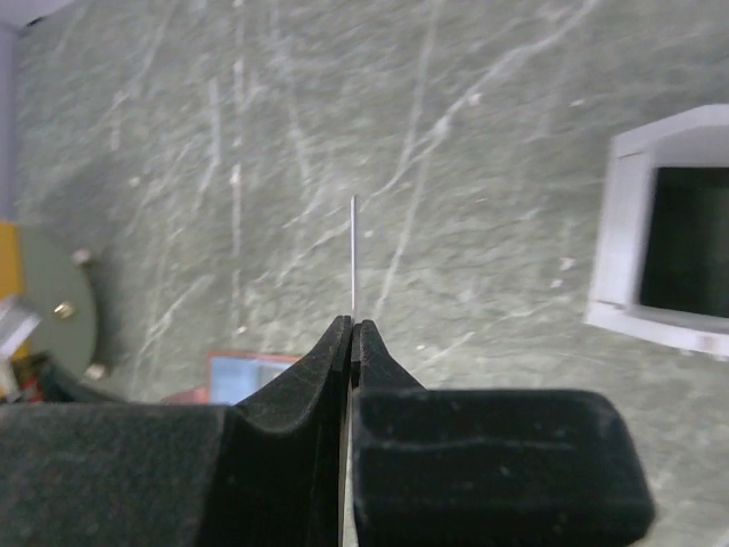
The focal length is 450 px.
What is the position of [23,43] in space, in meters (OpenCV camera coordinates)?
(-0.568, -0.368, 0.721)

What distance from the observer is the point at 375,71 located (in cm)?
40.0

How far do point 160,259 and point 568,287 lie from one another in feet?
1.489

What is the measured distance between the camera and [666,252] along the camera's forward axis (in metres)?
0.286

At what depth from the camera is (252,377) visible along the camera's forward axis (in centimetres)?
45.8

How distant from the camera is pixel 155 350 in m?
0.538

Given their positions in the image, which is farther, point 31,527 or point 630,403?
point 630,403

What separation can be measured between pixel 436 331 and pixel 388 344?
0.151ft

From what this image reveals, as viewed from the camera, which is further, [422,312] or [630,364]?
[422,312]

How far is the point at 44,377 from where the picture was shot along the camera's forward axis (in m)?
0.350

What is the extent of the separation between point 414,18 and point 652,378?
1.103 feet

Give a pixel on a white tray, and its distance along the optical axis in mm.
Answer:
(624, 228), 268 mm

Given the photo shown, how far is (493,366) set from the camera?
34.2 cm

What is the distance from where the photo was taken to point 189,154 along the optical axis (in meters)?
0.517

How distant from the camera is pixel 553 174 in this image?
12.79 inches

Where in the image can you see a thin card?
[353, 256]

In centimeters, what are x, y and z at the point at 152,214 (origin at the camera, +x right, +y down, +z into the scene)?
(-27.2, -6.8, 54.8)

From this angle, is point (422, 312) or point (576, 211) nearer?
point (576, 211)

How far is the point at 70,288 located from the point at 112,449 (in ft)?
2.062
